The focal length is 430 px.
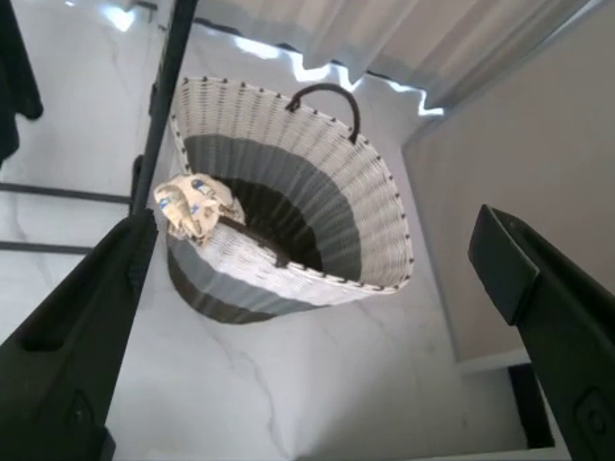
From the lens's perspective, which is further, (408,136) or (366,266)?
(408,136)

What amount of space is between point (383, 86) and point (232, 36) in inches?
24.16

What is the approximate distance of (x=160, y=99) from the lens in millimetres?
613

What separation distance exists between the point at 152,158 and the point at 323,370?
67.7cm

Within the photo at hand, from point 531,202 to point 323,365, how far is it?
2.334ft

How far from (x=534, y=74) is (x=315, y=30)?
2.242ft

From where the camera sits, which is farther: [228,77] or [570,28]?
[228,77]

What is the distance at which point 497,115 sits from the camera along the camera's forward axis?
4.267 ft

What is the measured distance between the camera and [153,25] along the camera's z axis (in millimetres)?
1290

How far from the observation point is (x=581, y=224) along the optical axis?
107.9 cm

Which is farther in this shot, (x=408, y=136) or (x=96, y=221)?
(x=408, y=136)

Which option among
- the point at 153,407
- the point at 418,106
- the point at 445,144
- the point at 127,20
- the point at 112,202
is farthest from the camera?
the point at 418,106

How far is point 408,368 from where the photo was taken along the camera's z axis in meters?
1.224

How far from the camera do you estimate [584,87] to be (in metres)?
1.109

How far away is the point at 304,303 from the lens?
2.714 ft

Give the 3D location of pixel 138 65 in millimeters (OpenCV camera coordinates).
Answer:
(-494, -484, 1221)

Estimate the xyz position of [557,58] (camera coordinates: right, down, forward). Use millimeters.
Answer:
(666, -459, 1170)

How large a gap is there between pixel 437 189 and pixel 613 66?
1.817 ft

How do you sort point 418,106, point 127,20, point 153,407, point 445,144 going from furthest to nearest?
1. point 418,106
2. point 445,144
3. point 127,20
4. point 153,407

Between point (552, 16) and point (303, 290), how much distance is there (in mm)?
1275

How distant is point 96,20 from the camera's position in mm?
1213

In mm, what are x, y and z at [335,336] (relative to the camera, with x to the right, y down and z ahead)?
(72, 284, 1151)

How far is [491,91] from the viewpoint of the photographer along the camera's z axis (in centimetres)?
132.4
